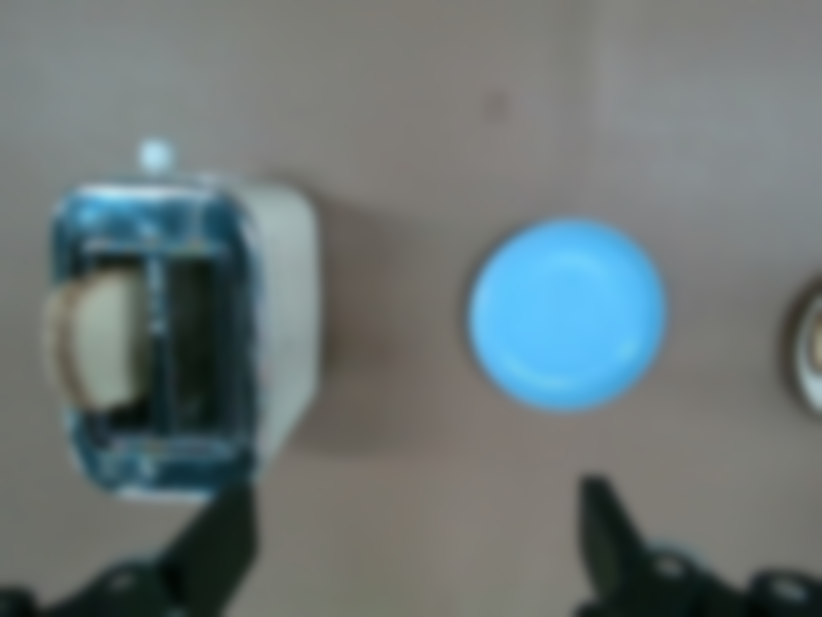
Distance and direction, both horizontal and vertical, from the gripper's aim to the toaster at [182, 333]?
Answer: left 0.199 m, then up 0.002 m
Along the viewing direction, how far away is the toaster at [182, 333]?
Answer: ~0.415 m
